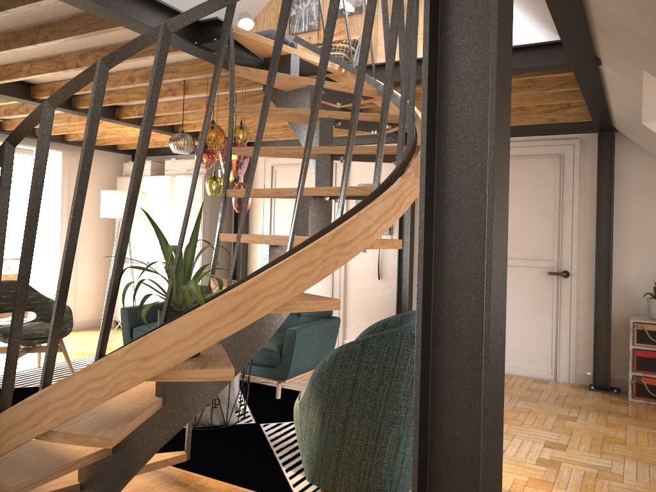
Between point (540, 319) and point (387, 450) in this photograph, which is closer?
point (387, 450)

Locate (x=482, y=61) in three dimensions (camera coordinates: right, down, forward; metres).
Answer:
(0.29, -0.30, 1.07)

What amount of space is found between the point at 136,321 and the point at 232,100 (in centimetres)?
315

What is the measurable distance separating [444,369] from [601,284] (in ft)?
15.4

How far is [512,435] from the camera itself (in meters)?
3.89

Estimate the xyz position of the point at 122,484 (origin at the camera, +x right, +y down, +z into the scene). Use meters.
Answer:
(-0.87, 1.12, 2.41)

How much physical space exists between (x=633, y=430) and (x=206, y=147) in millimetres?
3678

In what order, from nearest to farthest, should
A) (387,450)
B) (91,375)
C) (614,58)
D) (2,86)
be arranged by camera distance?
(91,375)
(387,450)
(614,58)
(2,86)

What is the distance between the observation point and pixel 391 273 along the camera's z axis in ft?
20.5

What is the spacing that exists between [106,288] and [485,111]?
24.6 feet

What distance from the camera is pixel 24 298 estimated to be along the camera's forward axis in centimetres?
209

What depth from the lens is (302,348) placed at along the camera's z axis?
456 centimetres

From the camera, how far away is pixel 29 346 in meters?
4.90

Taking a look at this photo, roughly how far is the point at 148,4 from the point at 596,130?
13.4 feet

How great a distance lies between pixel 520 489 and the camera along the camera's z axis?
306 centimetres

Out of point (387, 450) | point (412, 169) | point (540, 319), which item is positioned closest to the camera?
point (412, 169)

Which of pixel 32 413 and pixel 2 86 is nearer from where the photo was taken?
pixel 32 413

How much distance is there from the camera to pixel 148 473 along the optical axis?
3127 millimetres

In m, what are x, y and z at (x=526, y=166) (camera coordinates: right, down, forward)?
(1.96, -0.54, 5.60)

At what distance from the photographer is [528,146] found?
5576 millimetres

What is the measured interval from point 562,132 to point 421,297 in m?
4.82

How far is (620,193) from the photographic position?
5203 millimetres

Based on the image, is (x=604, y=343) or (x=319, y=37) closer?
(x=604, y=343)
